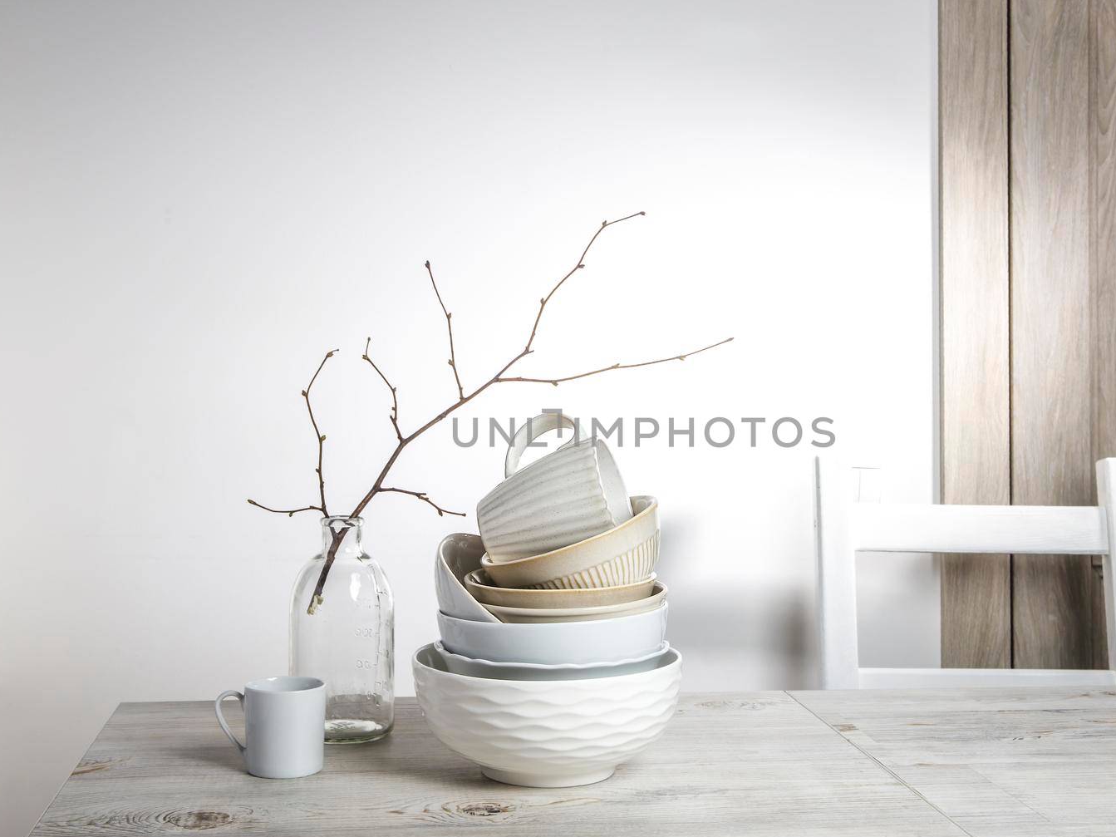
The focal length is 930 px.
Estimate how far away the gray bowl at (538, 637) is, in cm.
72.7
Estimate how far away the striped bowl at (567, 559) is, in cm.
74.9
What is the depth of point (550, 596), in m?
0.749
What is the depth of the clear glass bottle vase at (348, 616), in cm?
89.0
